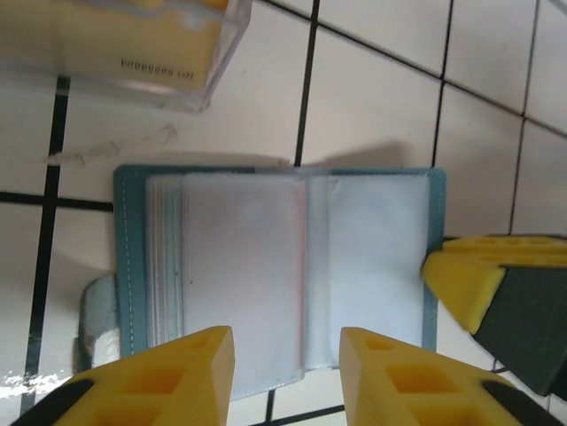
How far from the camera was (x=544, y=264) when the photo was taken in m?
0.147

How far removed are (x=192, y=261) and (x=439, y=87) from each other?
0.605 ft

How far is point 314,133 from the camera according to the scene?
6.85 inches

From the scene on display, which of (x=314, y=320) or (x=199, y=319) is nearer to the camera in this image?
(x=199, y=319)

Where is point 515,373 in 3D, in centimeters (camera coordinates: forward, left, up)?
(14.7, -9.9, -6.7)

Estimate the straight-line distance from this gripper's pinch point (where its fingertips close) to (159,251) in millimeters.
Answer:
64

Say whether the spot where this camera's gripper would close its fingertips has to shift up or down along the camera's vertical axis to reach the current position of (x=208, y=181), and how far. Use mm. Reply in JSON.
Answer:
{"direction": "up", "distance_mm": 47}

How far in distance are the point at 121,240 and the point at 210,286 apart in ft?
0.125

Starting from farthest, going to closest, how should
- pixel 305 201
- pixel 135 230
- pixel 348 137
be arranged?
pixel 348 137
pixel 305 201
pixel 135 230

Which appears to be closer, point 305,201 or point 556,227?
point 305,201

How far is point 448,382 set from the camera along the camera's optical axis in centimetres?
6.5

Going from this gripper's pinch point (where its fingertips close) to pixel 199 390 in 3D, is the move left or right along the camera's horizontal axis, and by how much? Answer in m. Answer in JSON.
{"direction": "left", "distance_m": 0.016}

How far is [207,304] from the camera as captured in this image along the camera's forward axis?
142mm

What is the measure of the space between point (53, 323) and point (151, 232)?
47mm

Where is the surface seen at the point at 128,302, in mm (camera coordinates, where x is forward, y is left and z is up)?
(128, 56, -32)

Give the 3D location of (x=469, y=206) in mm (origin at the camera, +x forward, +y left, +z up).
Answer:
(241, -129, 6)

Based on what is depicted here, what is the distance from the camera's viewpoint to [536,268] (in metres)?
0.139

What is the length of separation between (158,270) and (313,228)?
0.071 m

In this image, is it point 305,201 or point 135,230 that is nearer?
point 135,230

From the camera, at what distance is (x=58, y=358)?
126mm

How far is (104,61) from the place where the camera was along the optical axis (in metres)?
0.115

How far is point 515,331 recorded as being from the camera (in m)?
0.144

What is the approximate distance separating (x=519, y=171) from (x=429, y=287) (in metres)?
0.153

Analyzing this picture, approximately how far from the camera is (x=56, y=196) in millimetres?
122

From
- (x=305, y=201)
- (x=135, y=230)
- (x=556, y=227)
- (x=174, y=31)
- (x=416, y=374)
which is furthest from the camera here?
(x=556, y=227)

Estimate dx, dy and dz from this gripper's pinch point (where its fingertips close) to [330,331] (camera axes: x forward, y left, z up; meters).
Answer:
(0.079, -0.023, -0.023)

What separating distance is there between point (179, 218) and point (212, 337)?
62mm
